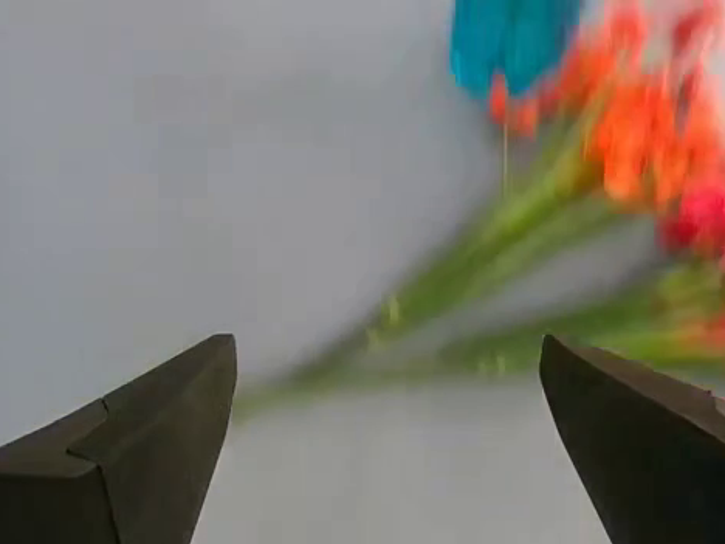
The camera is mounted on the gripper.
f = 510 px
[request] how much left or right till im lined up with the blue vase
[reply] Roughly 0.063 m to the right.
[request] Would moving the gripper 0.4 m in its pointing direction leave it still before the blue vase? (Y/N)
[reply] N.
[request] in gripper frame, up/down to the blue vase?
[reply] Approximately 0.078 m up.
